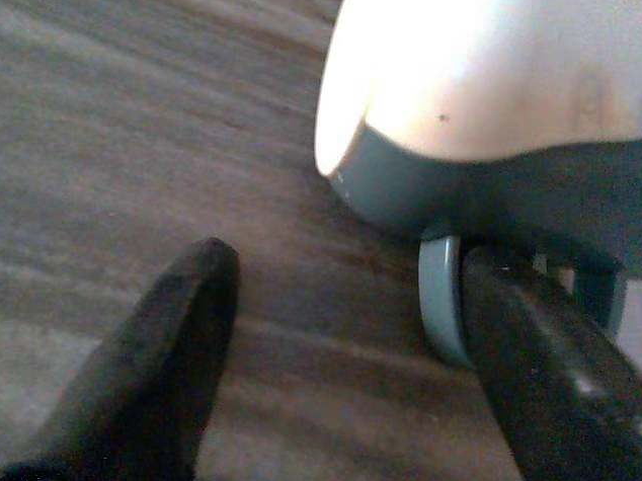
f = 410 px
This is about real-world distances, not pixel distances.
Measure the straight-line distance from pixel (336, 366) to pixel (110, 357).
56 mm
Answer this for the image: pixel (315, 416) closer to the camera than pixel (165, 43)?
yes
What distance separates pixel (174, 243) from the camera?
104 mm
